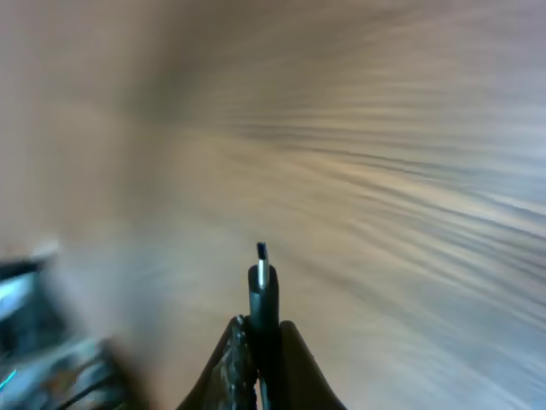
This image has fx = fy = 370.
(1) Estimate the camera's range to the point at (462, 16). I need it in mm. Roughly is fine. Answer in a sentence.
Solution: It's 176 mm away.
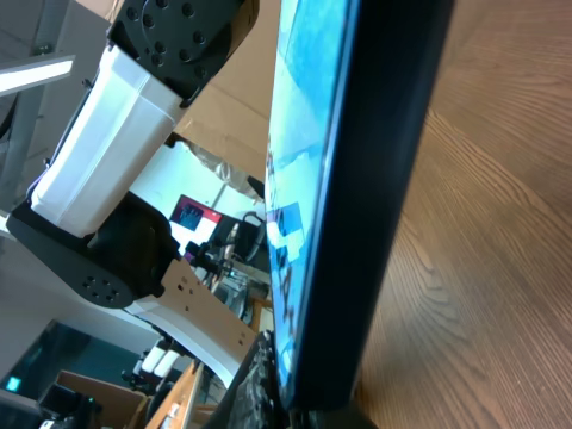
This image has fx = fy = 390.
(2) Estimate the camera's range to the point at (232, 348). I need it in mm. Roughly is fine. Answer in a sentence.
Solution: It's 448 mm away.
